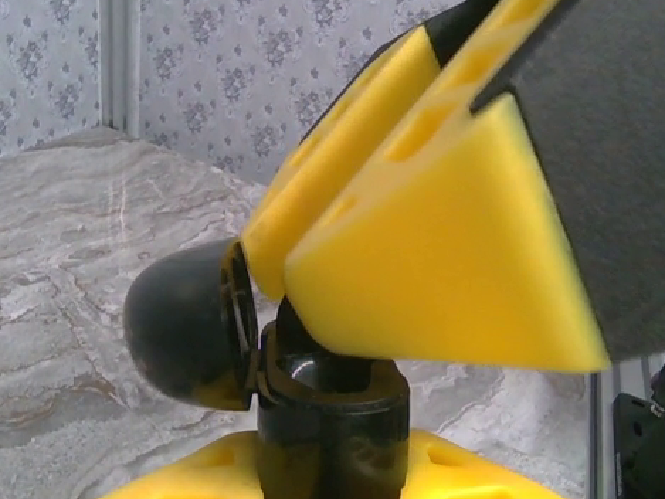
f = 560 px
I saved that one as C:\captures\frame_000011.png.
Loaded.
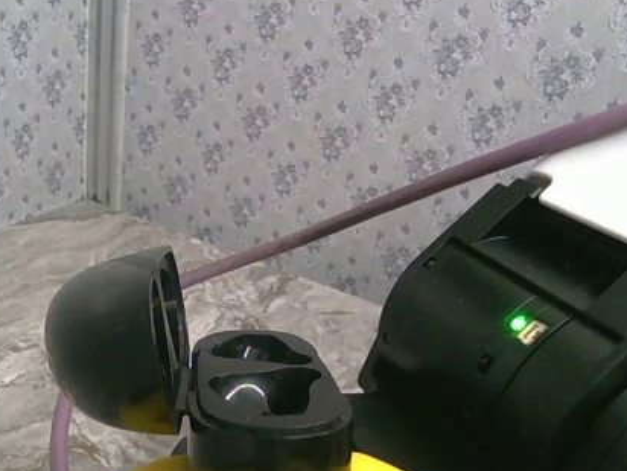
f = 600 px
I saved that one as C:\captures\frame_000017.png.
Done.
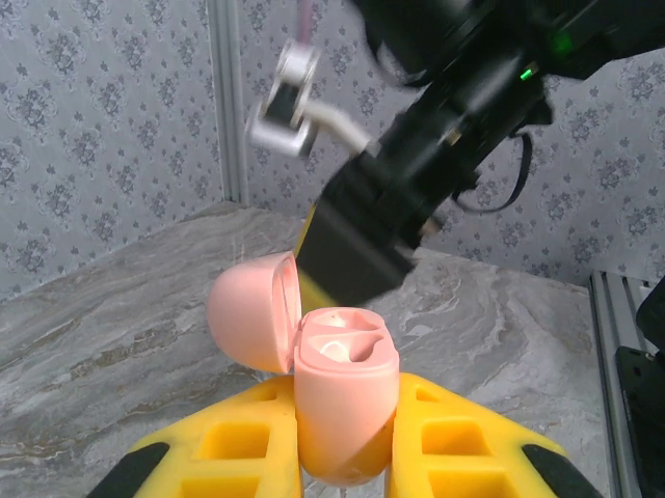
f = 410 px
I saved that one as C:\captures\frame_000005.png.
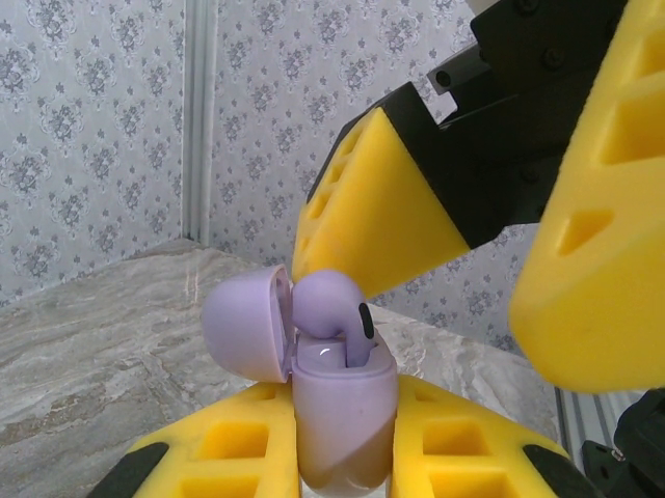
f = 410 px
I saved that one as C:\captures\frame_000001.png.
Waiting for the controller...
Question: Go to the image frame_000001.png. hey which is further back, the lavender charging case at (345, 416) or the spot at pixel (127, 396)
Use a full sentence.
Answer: Comparing how far the lavender charging case at (345, 416) and the spot at pixel (127, 396) are from the camera, the farther is the spot at pixel (127, 396).

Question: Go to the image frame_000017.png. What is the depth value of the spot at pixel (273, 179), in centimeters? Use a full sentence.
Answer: As far as I can tell, the spot at pixel (273, 179) is 85.4 centimeters from the camera.

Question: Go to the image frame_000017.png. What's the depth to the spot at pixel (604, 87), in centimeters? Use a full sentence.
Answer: The estimated depth of the spot at pixel (604, 87) from the camera is 67.4 centimeters.

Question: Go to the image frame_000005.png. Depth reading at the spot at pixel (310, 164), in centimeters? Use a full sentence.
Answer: From where the picture was taken, the spot at pixel (310, 164) is about 86.1 centimeters away.

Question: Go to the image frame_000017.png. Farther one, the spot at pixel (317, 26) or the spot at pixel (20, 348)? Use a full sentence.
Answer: When the spot at pixel (317, 26) and the spot at pixel (20, 348) are compared by camera distance, the farther is the spot at pixel (317, 26).

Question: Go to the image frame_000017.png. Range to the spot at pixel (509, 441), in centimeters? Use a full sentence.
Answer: The spot at pixel (509, 441) has a depth from the camera of 14.3 centimeters.

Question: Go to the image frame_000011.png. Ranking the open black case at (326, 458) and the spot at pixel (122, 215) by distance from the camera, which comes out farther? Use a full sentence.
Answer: In terms of distance to the camera, between the open black case at (326, 458) and the spot at pixel (122, 215) the larger belongs to the spot at pixel (122, 215).

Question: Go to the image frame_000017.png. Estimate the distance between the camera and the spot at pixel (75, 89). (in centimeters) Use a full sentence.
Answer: The camera's distance to the spot at pixel (75, 89) comes out to 85.2 centimeters.

